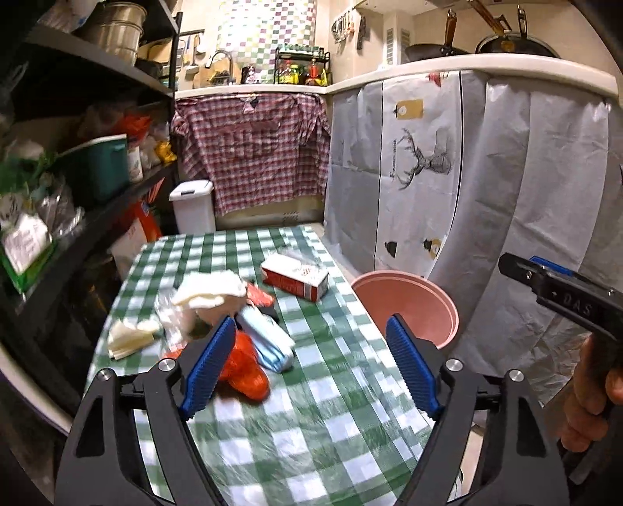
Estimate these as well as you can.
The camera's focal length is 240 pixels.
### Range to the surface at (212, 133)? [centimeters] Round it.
101 cm

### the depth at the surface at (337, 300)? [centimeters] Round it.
41 cm

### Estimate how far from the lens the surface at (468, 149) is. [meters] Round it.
0.43 m

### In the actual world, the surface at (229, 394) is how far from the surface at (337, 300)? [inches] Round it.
9 in

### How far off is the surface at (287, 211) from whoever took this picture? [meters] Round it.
1.43 m

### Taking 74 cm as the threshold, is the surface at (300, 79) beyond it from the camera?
Yes

